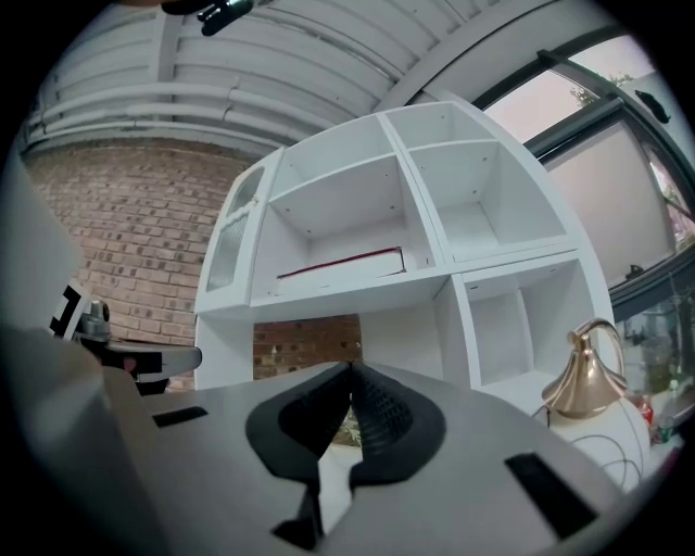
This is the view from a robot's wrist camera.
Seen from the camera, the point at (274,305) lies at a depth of 36 cm.
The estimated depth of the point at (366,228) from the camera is 61 cm.
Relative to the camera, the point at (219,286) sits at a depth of 43 cm.
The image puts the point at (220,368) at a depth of 46 cm.
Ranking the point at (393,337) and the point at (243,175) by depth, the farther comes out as the point at (393,337).
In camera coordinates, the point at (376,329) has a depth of 100 cm.
